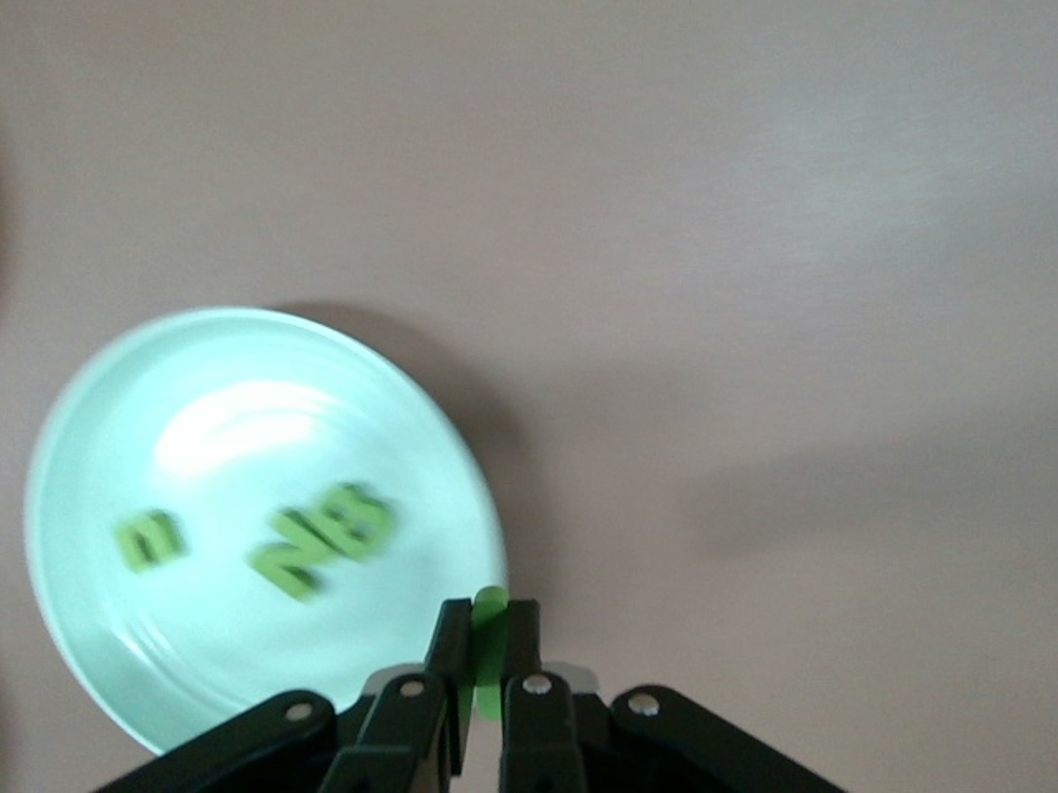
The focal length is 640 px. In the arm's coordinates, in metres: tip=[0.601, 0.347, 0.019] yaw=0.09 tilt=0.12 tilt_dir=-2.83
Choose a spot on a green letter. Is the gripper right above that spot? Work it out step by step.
Green letter: pixel (488, 607)
Where the gripper would land: (508, 581)
Gap right in the image ≈ 0.002 m
Gap up in the image ≈ 0.013 m, ignoring height (the point only appears below the landing spot because of the viewpoint)
Image right, in the arm's axes = (cos(yaw), sin(yaw)) = (cos(0.09), sin(0.09)) = (0.996, 0.090)
Image up, in the arm's axes = (-sin(yaw), cos(yaw)) = (-0.090, 0.996)
Move = gap right * image right + gap up * image up = 0.002 * (0.996, 0.090) + 0.013 * (-0.090, 0.996) = (0.001, 0.013) m
New position = tip + move = (0.601, 0.347) + (0.001, 0.013) = (0.602, 0.360) m
Length of the move = sqrt(0.001^2 + 0.013^2) = 0.013 m
Lined up (within 0.02 m)? 0.013 < 0.02, so yes
